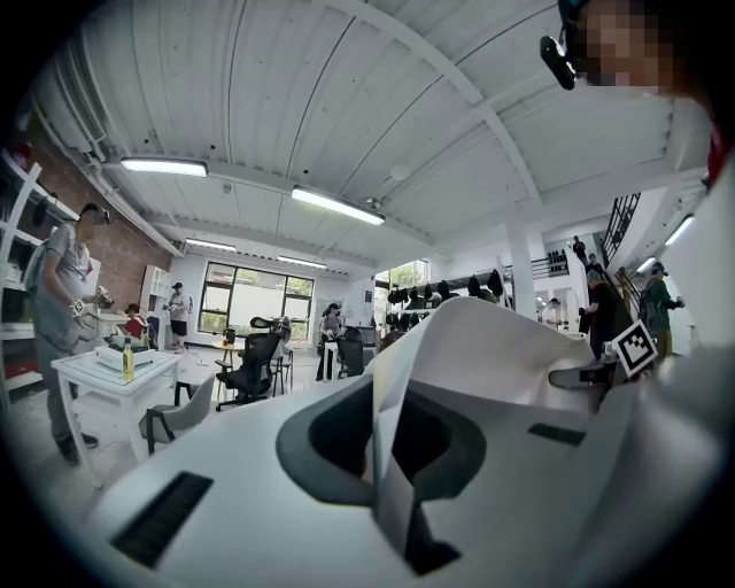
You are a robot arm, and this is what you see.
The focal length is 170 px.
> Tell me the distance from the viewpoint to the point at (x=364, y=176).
Depth: 1.82m.
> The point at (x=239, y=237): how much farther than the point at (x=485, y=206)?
My estimate is 0.94m.
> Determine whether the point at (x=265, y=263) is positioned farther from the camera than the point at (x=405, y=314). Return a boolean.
true
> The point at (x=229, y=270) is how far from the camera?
Maybe 4.09m.
